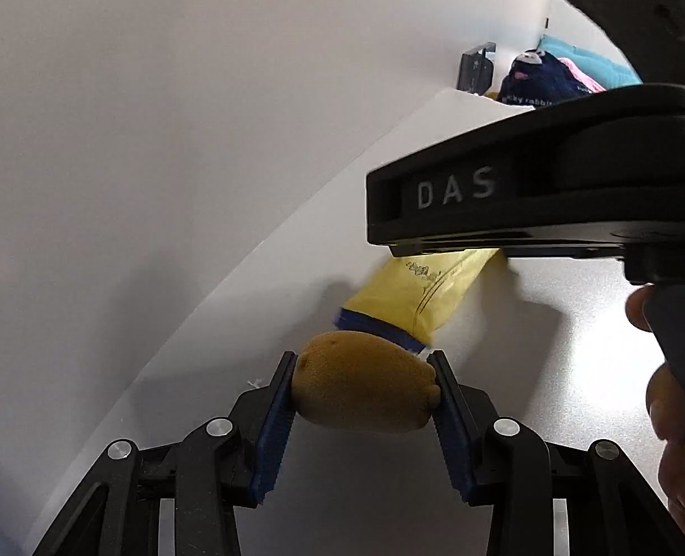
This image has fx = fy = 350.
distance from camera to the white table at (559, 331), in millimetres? About 149 mm from the camera.
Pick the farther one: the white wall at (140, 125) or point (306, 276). Point (306, 276) is further away.
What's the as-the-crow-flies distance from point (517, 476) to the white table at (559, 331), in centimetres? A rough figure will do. approx 12 cm
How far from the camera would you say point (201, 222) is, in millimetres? Roughly 148 mm.
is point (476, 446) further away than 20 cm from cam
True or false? False
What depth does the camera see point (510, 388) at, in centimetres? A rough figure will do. Maybe 13 cm.
